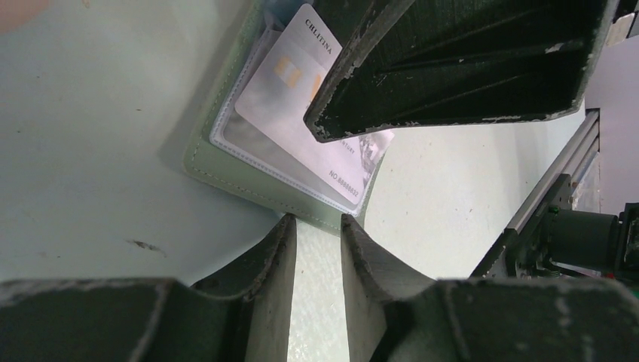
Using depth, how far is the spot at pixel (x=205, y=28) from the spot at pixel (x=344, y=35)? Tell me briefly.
Looks like 6.0 centimeters.
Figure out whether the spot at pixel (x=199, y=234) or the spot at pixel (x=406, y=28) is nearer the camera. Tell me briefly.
It looks like the spot at pixel (x=406, y=28) is nearer.
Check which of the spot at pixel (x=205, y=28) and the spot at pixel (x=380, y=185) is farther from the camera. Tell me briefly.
the spot at pixel (x=380, y=185)
